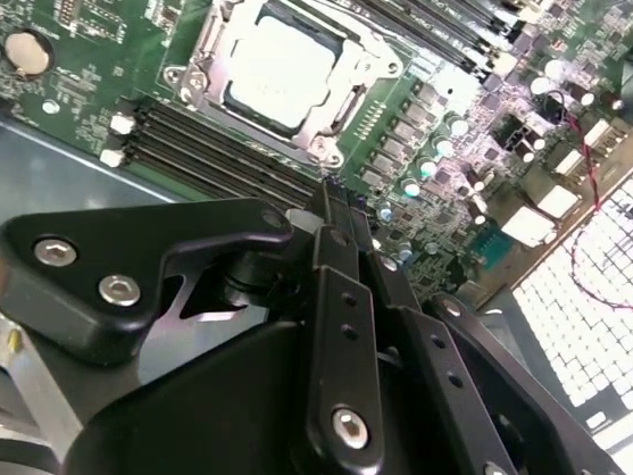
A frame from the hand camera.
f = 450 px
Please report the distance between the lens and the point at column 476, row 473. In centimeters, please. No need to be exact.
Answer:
6 centimeters from the camera.
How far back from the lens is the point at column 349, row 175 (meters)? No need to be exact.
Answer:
It's about 0.25 meters away.
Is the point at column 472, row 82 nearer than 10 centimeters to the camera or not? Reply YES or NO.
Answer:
NO
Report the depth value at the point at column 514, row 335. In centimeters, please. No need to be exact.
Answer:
I'd estimate 24 centimeters.
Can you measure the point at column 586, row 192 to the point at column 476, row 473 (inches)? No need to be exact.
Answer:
Somewhere around 8 inches.
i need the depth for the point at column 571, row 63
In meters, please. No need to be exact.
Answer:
About 0.22 meters.
